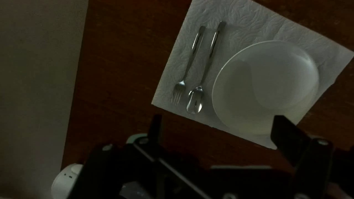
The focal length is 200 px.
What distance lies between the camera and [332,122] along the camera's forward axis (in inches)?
19.64

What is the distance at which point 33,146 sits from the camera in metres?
1.532

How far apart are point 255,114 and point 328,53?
19.1 centimetres

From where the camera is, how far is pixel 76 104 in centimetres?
48.5

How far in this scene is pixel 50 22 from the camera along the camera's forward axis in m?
1.108

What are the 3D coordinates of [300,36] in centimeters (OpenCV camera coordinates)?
(23.9, -12.5, 40.0)

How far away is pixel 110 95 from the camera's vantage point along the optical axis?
18.48 inches

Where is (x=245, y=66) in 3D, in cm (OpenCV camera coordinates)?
(14.3, -7.2, 43.2)

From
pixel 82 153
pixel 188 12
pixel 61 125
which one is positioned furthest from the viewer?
pixel 61 125

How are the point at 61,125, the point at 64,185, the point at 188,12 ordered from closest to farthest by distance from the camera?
the point at 188,12 → the point at 64,185 → the point at 61,125

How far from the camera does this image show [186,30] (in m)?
0.398

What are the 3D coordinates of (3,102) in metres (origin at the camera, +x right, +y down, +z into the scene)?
(-1.167, 0.018, 1.359)

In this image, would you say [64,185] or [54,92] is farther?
[54,92]

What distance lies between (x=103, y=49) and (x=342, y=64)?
50.3 centimetres

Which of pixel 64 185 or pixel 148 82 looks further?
pixel 64 185

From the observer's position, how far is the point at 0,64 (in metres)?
1.225

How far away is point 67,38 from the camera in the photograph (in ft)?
3.774

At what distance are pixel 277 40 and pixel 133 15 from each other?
28.8 centimetres

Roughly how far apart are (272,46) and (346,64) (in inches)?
6.64

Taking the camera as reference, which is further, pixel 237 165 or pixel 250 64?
pixel 237 165

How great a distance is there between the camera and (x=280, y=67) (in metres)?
0.432

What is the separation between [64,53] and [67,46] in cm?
4.8

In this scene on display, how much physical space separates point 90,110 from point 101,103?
0.037m
